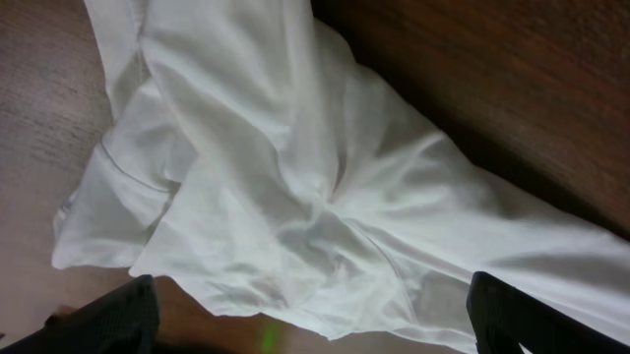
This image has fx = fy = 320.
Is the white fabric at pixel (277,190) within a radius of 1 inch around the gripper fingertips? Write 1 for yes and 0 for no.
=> 0
